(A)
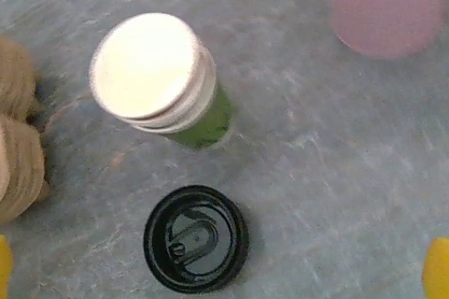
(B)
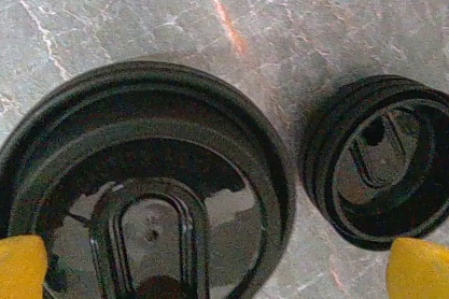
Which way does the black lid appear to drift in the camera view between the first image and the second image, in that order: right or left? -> Right
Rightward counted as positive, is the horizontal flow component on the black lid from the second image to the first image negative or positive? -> Negative
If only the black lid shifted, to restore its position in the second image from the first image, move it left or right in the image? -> Right
